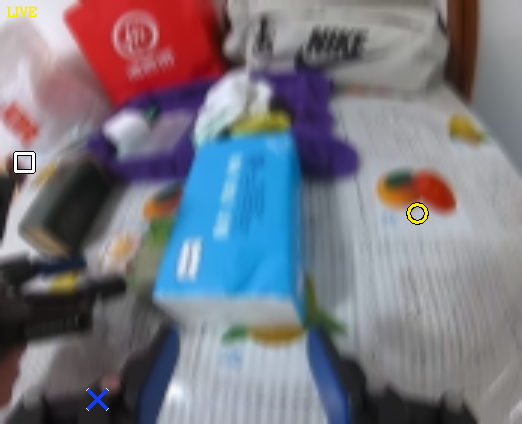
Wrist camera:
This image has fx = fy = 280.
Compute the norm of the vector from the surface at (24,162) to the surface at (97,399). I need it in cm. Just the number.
99.3
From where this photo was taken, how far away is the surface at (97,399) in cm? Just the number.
5.6
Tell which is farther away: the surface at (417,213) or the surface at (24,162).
surface at (24,162)
